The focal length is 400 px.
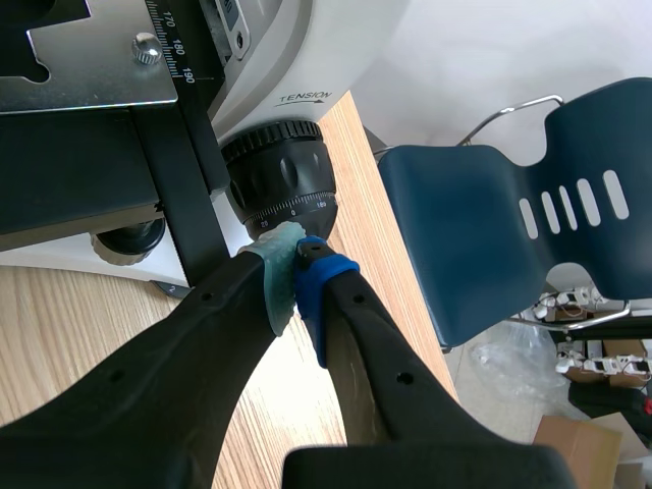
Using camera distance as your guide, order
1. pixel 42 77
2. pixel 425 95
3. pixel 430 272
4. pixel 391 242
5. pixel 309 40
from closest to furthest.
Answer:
pixel 42 77, pixel 309 40, pixel 391 242, pixel 430 272, pixel 425 95

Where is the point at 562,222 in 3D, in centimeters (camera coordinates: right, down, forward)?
(56.9, -4.9, 97.6)

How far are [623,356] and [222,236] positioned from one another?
5.674 ft

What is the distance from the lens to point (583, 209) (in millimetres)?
915

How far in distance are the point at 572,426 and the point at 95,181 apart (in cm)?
179.1

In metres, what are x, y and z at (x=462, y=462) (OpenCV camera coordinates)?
(0.014, 0.024, 0.044)

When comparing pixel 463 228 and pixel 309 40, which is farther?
pixel 463 228

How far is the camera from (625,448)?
143.2 cm

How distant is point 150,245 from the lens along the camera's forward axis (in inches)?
6.25

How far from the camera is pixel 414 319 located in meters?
0.390

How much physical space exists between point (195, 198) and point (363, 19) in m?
0.078

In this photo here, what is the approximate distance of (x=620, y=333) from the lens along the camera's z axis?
1.369 m

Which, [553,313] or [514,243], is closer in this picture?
[514,243]

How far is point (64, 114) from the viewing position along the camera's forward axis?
0.105 m

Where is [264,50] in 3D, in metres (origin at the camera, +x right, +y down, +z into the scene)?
(-0.023, -0.066, 0.136)

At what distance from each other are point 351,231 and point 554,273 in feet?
4.519

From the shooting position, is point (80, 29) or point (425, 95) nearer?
point (80, 29)

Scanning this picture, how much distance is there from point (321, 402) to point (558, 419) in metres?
1.579

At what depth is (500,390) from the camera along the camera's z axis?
1.493m

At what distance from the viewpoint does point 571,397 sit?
1645 mm

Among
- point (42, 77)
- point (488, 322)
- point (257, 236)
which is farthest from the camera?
point (488, 322)

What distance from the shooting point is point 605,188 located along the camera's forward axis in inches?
34.13

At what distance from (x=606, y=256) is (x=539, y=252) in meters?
0.166
